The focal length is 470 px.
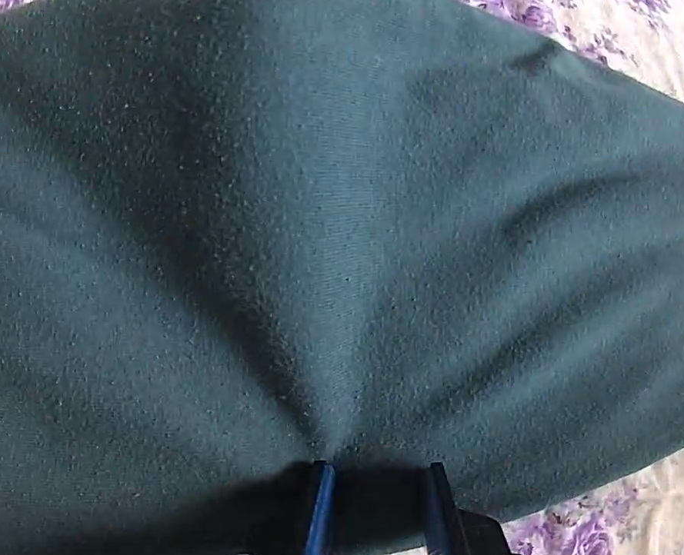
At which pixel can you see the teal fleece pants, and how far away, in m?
(303,205), 0.104 m

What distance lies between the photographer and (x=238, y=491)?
9.9 centimetres

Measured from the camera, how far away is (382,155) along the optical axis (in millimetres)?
115

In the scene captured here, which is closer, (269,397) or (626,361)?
(269,397)

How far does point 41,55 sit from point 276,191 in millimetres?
78

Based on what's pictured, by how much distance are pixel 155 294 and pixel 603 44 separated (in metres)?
0.183

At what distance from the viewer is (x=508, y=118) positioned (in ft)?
0.405

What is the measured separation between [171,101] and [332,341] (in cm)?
6.8

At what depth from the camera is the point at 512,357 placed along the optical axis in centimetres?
11.6

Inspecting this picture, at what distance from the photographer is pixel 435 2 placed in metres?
0.125

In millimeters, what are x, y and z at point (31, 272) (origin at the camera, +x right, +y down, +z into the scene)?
(-72, -4, 92)

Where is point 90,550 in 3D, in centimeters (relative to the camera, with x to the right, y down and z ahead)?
(-6.3, 6.2, 8.7)

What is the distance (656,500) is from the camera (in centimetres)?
11.5

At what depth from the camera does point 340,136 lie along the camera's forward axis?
0.109 metres

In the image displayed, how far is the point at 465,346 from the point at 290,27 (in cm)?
9.1

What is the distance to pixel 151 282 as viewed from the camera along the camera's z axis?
3.96 inches

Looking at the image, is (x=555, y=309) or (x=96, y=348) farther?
(x=555, y=309)
